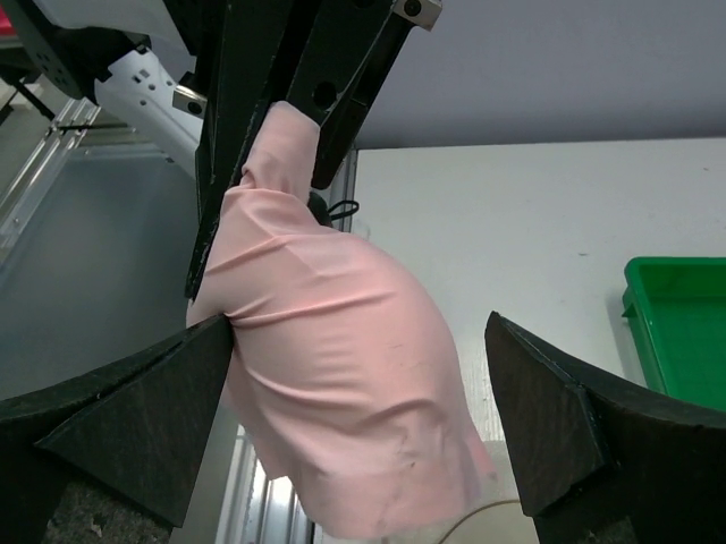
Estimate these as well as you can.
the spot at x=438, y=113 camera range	0.714 metres
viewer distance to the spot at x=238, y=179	0.148 metres
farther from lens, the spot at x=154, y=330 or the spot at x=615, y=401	the spot at x=154, y=330
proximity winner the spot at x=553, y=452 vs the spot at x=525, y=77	the spot at x=553, y=452
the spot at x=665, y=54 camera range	0.623 metres
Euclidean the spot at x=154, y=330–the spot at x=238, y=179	0.495 metres
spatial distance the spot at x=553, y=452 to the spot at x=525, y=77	0.679 metres
